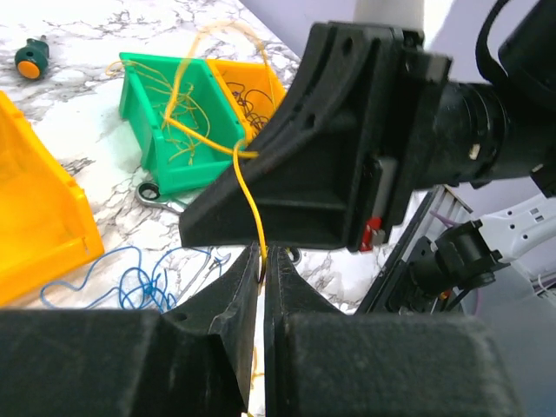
**Question:** distance between point 16,212 and point 476,93 (cm)?
**Answer:** 41.2 cm

**Question:** Give the range difference of point 16,212 relative to point 235,165. Report lengths in cm.
**Answer:** 18.4 cm

**Question:** Estimate the distance between the camera and point 129,164. Report lengths in cm.
**Answer:** 43.6 cm

**Question:** How much distance separates the camera from point 476,93 (cm)?
**Answer:** 16.7 cm

**Question:** Report the depth value at point 183,271. Report lengths in cm.
**Answer:** 39.6 cm

**Question:** Work out how far point 421,121 is from the camera's viewpoint. Report lengths in cm.
**Answer:** 13.6 cm

**Question:** What depth does the camera see point 335,234 at (cm)?
**Answer:** 17.4 cm

